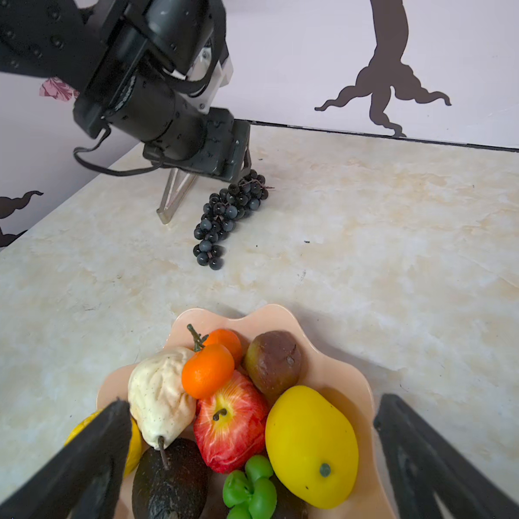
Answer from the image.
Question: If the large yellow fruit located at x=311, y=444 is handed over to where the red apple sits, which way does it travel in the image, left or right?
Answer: left

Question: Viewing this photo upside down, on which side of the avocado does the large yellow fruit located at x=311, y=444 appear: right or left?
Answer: left

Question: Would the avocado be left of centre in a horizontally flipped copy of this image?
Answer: no

